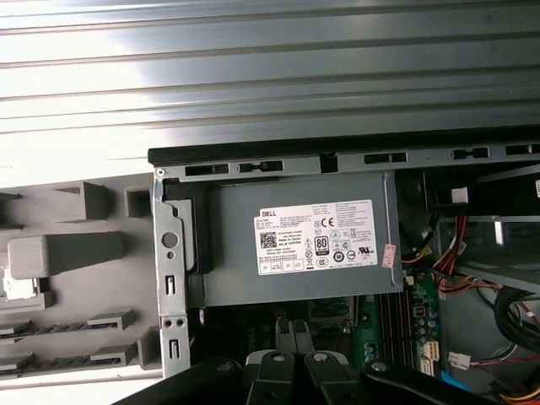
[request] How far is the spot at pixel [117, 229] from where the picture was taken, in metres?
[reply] 0.37 m.
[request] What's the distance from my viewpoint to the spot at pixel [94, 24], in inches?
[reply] 15 in.
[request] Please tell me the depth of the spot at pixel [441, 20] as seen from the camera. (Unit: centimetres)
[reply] 39 cm.
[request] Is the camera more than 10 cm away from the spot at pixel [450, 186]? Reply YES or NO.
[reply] YES.
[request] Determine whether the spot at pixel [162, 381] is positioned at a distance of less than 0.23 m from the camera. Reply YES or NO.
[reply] YES.
